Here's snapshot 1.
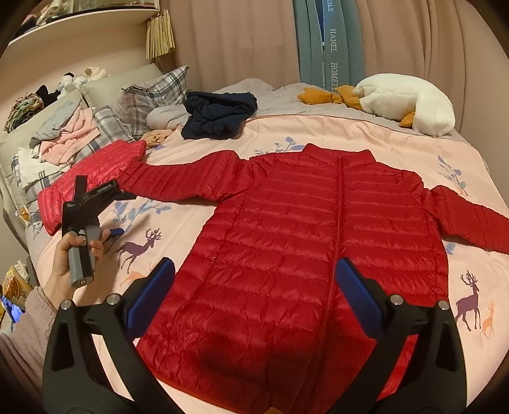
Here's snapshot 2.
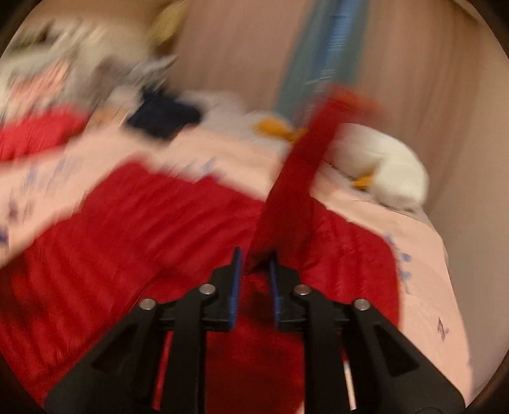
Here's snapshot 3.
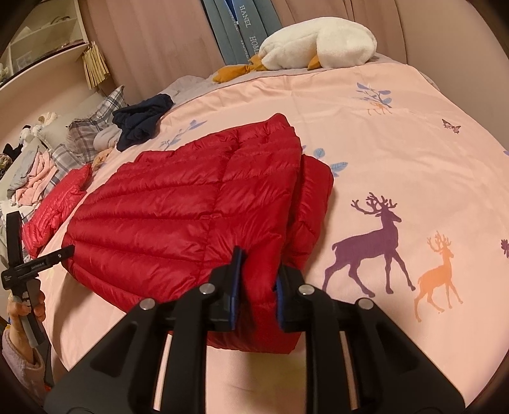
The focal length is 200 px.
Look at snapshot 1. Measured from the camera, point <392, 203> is 11 inches away.
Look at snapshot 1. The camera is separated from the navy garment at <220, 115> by 26 inches.
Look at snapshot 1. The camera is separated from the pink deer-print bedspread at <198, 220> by 15 inches.
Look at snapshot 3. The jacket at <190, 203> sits 6 inches from the camera.
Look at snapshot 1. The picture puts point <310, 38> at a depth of 35 inches.
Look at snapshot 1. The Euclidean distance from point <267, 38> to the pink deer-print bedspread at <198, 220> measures 53 inches.
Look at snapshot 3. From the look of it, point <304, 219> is 5 inches from the camera.
